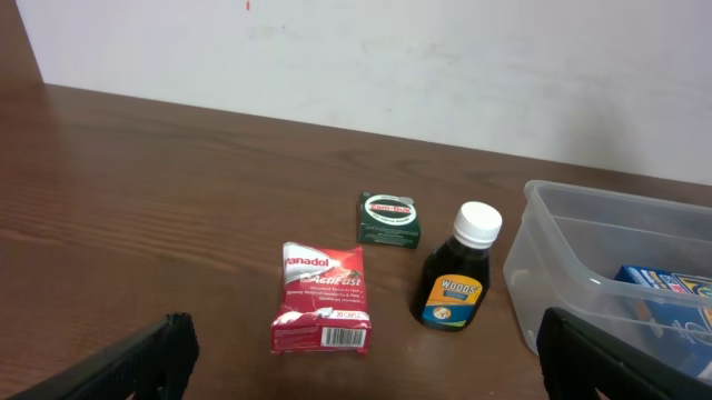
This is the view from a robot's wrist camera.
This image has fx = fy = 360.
If you want to line up with the green tin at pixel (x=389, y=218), is it a left or a right move? Answer in JSON.
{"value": "right"}
depth of the green tin
Measure in centimeters. Answer in JSON.
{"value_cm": 37.2}
Is the bottle left or right of the gripper, and by how much (centimeters)? Answer in JSON. Count right as positive.
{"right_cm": 7.2}
how far to the red box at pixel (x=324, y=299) from the fingertips
Measure in centimeters. Answer in JSON.
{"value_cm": 17.0}
